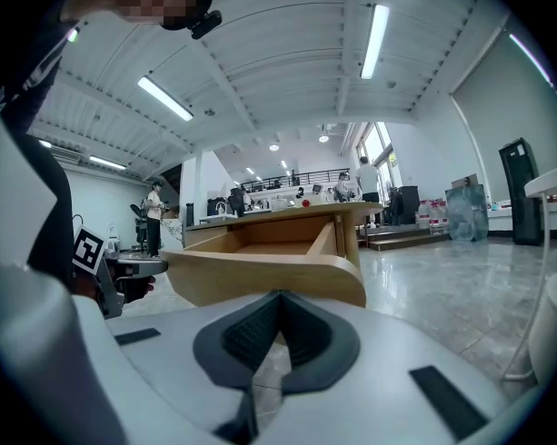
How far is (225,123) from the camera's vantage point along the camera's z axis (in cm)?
267.2

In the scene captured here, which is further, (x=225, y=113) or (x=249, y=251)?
(x=225, y=113)

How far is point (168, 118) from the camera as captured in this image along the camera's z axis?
82.54 inches

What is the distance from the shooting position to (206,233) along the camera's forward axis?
0.562 m

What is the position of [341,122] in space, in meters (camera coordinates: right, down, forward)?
(1.412, -2.266, 2.529)

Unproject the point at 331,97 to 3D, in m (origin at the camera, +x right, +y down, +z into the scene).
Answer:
(1.068, -2.542, 2.111)

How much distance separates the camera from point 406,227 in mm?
2054

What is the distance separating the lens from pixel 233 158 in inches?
260.39

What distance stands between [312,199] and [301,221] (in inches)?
7.34

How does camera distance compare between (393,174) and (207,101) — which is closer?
(207,101)

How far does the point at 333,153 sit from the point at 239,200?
5717 millimetres

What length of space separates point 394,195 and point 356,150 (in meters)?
4.794

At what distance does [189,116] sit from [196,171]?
4.685 ft

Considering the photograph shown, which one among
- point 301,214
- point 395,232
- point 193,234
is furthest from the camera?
point 395,232

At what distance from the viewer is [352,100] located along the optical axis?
2.116 m

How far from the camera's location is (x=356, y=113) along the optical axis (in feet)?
7.566

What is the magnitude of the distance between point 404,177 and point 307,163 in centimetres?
451.1

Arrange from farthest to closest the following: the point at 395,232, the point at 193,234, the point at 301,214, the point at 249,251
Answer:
1. the point at 395,232
2. the point at 193,234
3. the point at 249,251
4. the point at 301,214

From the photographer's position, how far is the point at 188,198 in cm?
370.2

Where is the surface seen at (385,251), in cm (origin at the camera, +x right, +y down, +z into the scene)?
(149.8, 40.5, 161.8)

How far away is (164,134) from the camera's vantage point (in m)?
2.428

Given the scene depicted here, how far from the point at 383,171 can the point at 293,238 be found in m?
6.251
